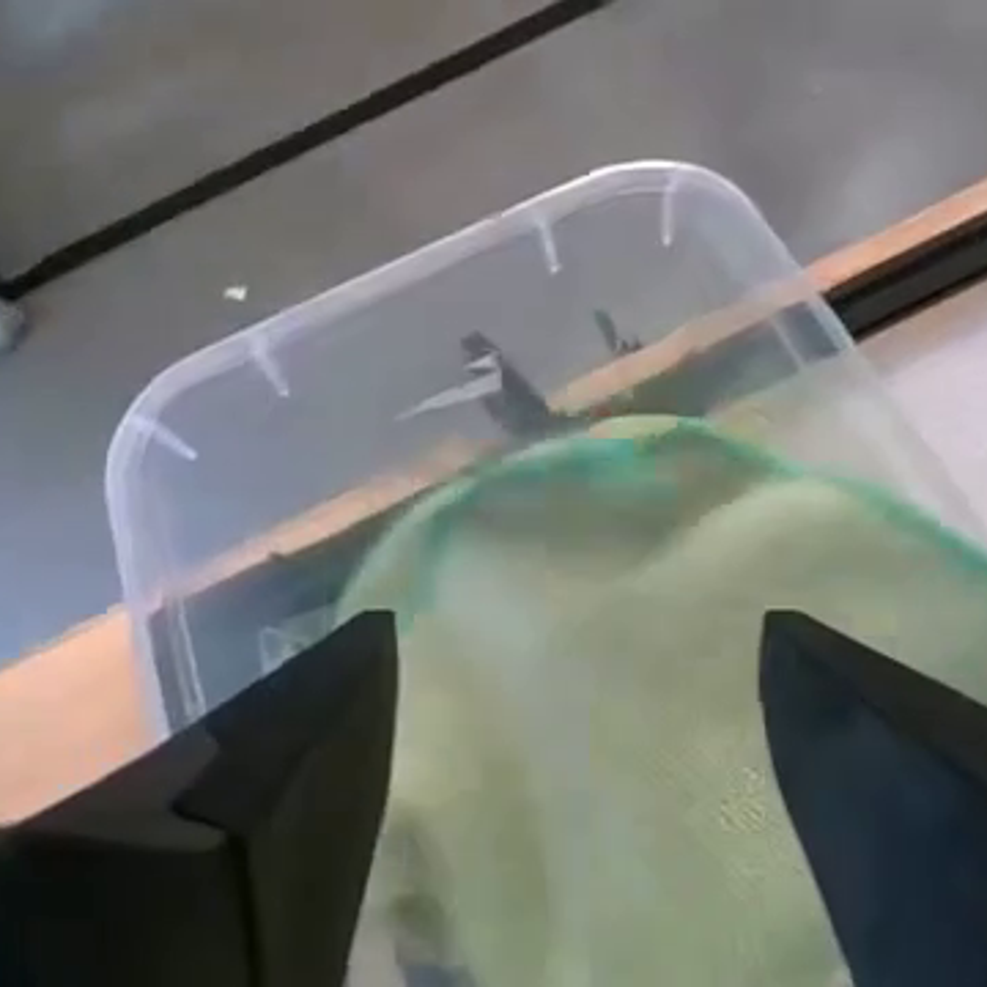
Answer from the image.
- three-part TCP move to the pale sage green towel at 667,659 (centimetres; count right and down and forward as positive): (+2.4, +4.2, +7.2)
